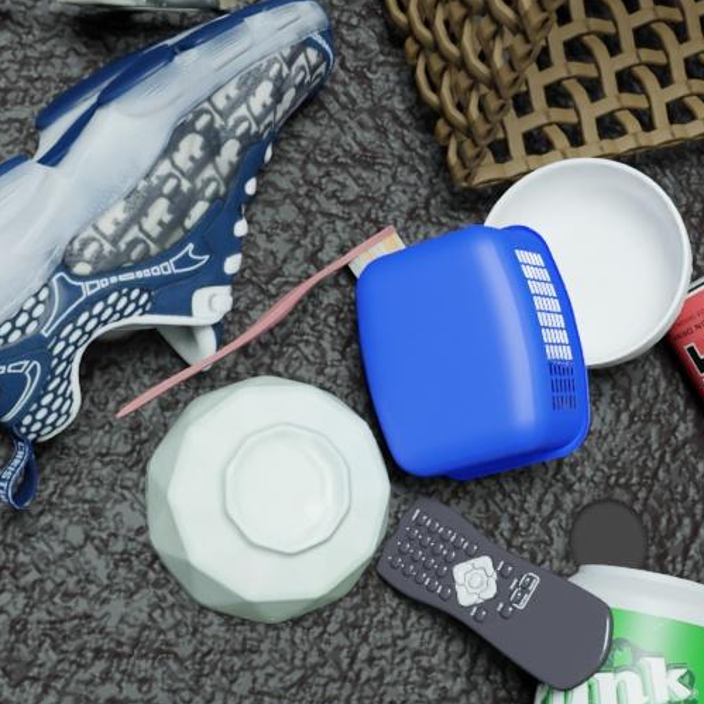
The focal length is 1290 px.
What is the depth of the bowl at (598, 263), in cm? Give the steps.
Edges: (536, 169), (659, 341)
Real size across the line of sight ~ 10.6 cm
Size in pixels = sqrt((659 - 536)**2 + (341 - 169)**2) = 211 px
Distance = focal length * real size / size in pixels = 1290 * 10.6 / 211 = 64.8 cm
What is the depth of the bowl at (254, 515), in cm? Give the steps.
Edges: (268, 376), (268, 623)
Real size across the line of sight ~ 11.3 cm
Size in pixels = 623 - 376 = 247 px
Distance = focal length * real size / size in pixels = 1290 * 11.3 / 247 = 59.0 cm
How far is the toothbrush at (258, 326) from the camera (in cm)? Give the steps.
Edges: (123, 417), (395, 229)
Real size across the line of sight ~ 15.3 cm
Size in pixels = sqrt((395 - 123)**2 + (417 - 229)**2) = 331 px
Distance = focal length * real size / size in pixels = 1290 * 15.3 / 331 = 59.6 cm
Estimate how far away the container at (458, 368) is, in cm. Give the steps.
Edges: (442, 235), (499, 472)
Real size across the line of sight ~ 11.5 cm
Size in pixels = sqrt((499 - 442)**2 + (472 - 235)**2) = 244 px
Distance = focal length * real size / size in pixels = 1290 * 11.5 / 244 = 60.8 cm
